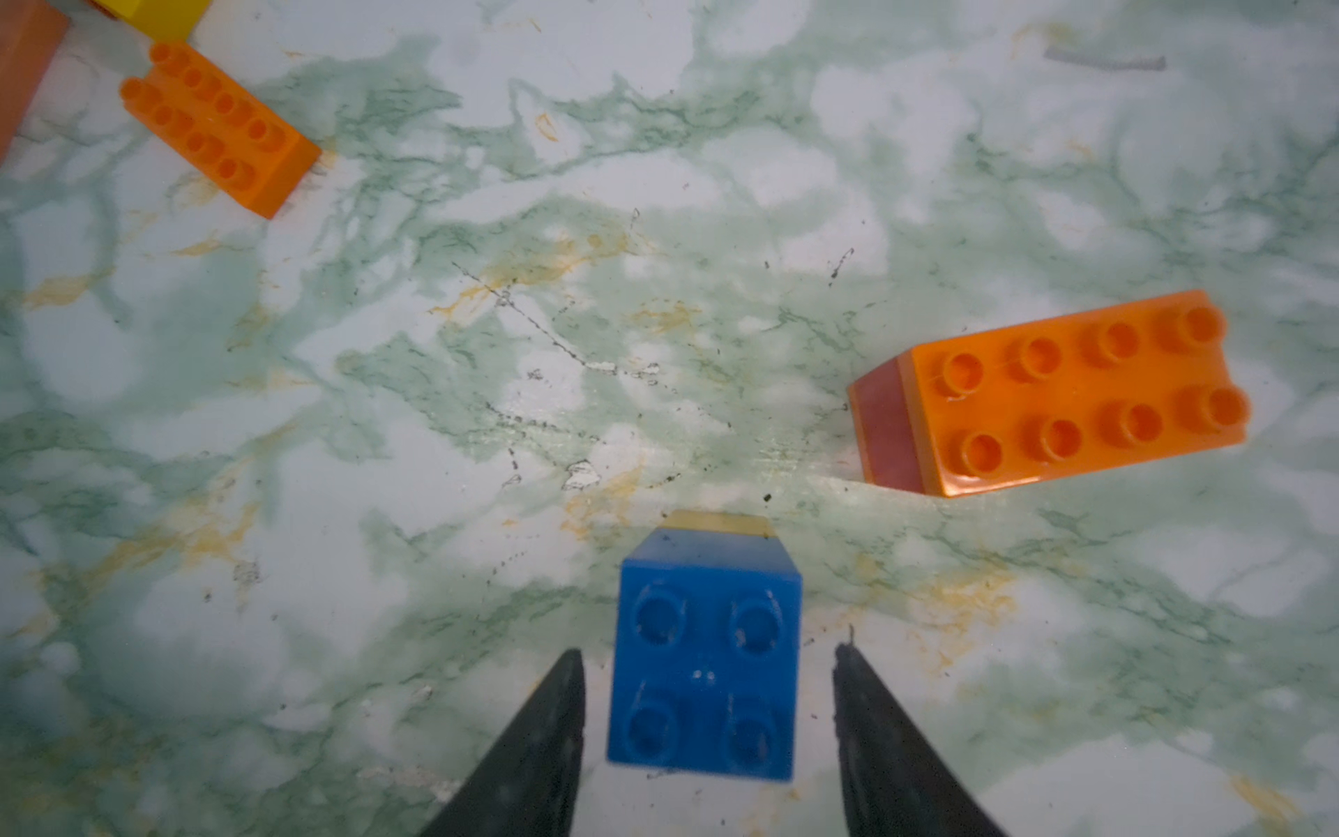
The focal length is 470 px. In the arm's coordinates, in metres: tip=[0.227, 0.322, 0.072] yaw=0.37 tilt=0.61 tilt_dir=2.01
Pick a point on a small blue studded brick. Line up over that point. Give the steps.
Small blue studded brick: pixel (705, 637)
Going straight down, the gripper lands at: (720, 679)
Gap right in the image ~ -0.003 m
Gap up in the image ~ 0.013 m
Image right, in the arm's axes = (cos(yaw), sin(yaw)) = (cos(0.37), sin(0.37)) = (0.932, 0.362)
Image up, in the arm's axes = (-sin(yaw), cos(yaw)) = (-0.362, 0.932)
Move = gap right * image right + gap up * image up = -0.003 * (0.932, 0.362) + 0.013 * (-0.362, 0.932) = (-0.008, 0.011) m
Target = tip + move = (0.227, 0.322) + (-0.008, 0.011) = (0.219, 0.333) m
Distance to move = sqrt((-0.008)**2 + 0.011**2) = 0.014 m
Lined up before the move (within 0.02 m)? 0.014 < 0.02, so yes
